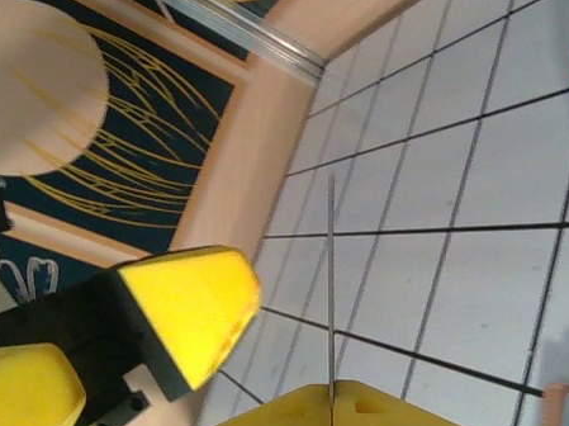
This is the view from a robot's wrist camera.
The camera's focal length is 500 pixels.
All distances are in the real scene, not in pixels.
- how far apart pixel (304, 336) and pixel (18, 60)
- 55.9 centimeters
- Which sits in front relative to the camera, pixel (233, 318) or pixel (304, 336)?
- pixel (233, 318)
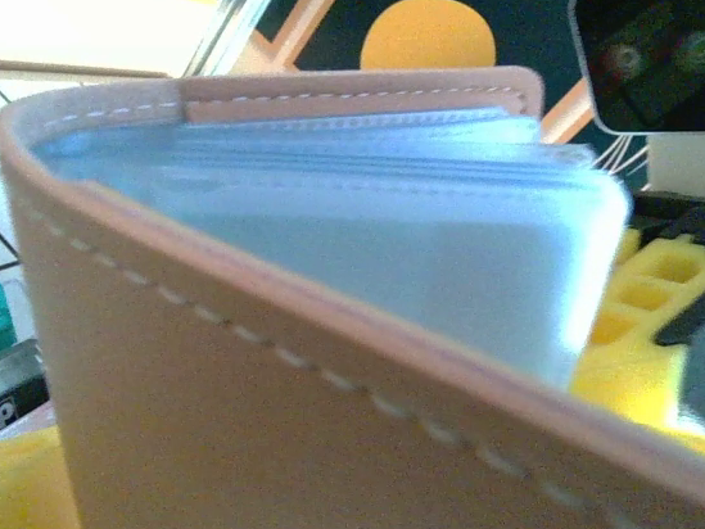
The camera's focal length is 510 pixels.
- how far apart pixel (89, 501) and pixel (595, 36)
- 15.1 centimeters
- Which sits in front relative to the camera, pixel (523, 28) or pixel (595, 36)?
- pixel (595, 36)
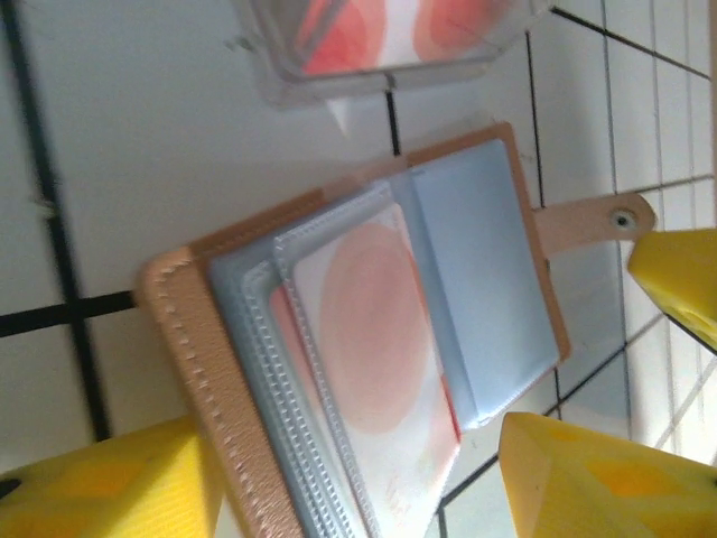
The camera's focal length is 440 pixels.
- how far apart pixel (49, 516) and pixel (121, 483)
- 1.0 centimeters
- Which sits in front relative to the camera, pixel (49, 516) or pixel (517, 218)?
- pixel (49, 516)
